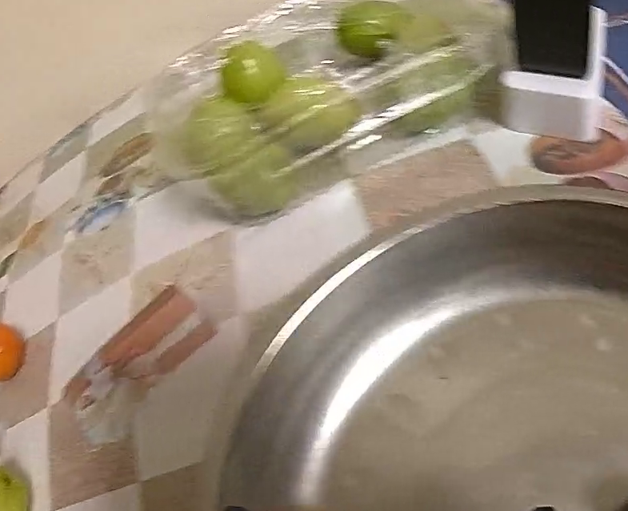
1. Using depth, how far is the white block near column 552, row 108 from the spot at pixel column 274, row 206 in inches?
5.7 inches.
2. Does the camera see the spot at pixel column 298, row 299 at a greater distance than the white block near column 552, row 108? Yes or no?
No.
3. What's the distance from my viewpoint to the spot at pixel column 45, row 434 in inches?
9.1 inches.
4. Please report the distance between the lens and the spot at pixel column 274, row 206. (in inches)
9.7 inches.
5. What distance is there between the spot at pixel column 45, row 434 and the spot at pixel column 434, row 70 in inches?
10.8 inches.
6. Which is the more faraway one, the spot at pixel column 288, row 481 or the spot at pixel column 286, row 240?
The spot at pixel column 286, row 240.
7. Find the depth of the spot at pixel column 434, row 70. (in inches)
8.7 inches.
